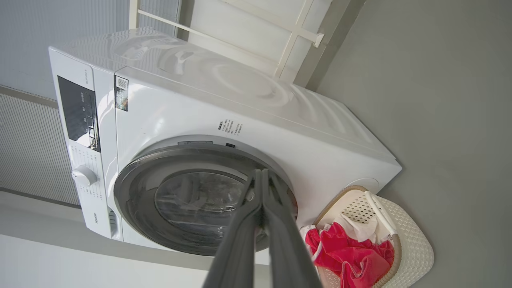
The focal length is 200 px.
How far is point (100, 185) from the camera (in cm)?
51.0
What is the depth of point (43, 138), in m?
1.386
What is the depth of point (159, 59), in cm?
47.7
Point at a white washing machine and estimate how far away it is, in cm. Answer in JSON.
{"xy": [180, 119], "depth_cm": 39.5}
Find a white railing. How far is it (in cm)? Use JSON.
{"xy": [294, 27], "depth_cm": 101.4}
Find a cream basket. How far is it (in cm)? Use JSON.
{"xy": [361, 205], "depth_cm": 50.3}
